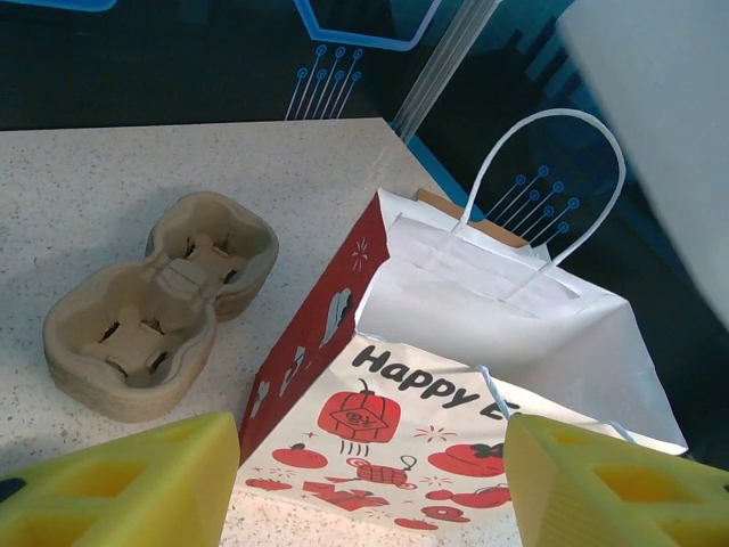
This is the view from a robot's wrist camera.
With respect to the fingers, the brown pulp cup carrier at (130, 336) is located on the left.
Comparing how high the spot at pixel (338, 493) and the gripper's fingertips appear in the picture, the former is lower.
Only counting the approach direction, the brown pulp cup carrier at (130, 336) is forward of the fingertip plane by 0.225 m.
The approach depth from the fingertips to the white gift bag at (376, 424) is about 0.117 m.
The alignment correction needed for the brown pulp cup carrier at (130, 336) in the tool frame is 0.196 m to the left and 0.137 m down.
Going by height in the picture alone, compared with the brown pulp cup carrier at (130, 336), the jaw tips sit lower.
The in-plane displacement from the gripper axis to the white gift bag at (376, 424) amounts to 0.003 m to the right and 0.117 m down.
